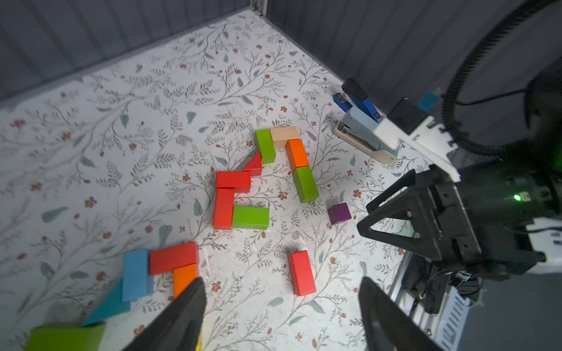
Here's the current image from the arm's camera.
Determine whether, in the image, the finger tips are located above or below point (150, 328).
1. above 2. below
1.

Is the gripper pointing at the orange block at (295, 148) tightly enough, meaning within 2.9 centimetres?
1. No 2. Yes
1.

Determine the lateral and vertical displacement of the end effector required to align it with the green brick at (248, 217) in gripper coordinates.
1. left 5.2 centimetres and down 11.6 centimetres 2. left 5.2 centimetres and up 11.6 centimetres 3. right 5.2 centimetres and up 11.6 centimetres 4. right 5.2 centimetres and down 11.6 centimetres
1.

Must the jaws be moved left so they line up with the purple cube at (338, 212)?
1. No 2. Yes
1.

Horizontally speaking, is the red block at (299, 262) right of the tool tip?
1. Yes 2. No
1.

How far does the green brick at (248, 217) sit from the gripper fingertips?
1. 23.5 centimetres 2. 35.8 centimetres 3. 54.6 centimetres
1.

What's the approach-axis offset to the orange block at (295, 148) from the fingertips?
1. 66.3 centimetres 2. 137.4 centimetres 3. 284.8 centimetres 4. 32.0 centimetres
4.

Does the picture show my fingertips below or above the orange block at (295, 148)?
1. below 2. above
1.

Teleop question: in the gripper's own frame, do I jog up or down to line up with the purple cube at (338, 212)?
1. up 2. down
2.

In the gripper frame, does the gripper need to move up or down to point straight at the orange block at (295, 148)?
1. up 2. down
2.

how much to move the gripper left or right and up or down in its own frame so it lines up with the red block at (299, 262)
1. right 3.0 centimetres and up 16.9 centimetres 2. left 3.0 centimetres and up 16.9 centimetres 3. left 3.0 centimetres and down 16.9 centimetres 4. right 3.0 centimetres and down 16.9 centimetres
4.

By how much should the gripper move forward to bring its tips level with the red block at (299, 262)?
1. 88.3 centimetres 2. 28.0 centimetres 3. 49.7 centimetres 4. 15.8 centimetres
4.

